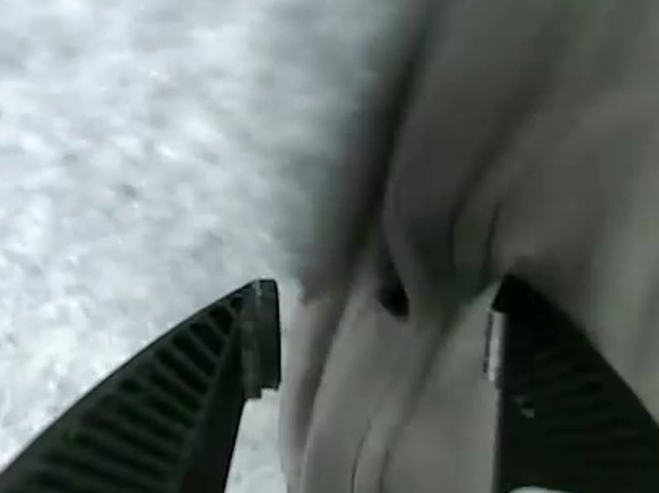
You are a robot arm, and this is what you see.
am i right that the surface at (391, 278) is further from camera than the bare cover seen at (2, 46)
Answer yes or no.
yes
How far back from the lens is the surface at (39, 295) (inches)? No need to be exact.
about 5 inches
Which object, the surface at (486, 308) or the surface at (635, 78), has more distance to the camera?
the surface at (486, 308)
